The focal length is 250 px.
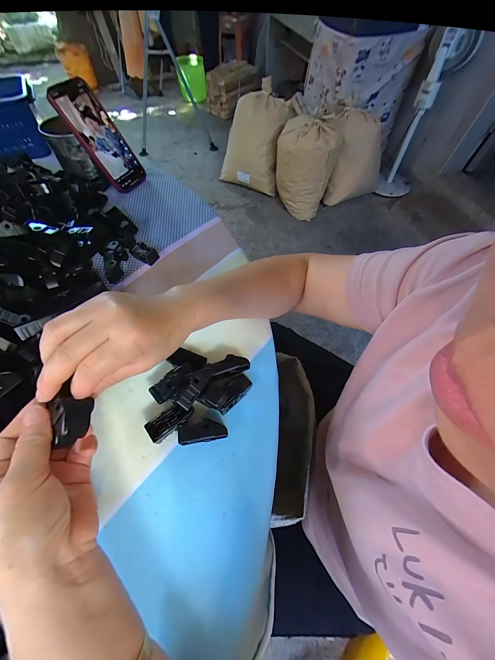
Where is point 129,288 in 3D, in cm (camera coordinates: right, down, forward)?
(-17.1, -6.0, 36.4)

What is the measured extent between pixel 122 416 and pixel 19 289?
206 mm

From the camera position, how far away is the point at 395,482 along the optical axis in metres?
0.226

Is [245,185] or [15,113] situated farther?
[245,185]

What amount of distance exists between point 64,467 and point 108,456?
0.062m

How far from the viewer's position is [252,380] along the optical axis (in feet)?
0.988

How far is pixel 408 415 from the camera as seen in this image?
0.218m

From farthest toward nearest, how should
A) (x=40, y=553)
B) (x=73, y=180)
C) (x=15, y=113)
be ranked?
(x=15, y=113)
(x=73, y=180)
(x=40, y=553)

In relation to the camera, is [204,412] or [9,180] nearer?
[204,412]

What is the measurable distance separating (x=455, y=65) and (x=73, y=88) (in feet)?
6.943

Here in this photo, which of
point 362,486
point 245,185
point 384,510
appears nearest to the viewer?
point 384,510

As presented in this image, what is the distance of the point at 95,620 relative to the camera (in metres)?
0.144

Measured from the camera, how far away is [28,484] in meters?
0.151

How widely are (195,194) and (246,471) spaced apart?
47.5 centimetres

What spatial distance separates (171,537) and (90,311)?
8.22 inches

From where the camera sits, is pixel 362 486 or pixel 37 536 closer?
pixel 37 536

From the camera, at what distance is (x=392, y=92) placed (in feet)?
5.727

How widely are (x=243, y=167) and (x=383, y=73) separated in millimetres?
1040

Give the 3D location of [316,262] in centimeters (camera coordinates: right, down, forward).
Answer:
(9.1, -8.8, 32.9)

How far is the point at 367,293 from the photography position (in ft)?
0.895

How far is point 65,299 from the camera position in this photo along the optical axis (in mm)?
313

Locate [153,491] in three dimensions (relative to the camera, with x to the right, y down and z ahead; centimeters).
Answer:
(-9.1, 15.6, 24.2)

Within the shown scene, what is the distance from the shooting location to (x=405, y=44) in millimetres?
1519
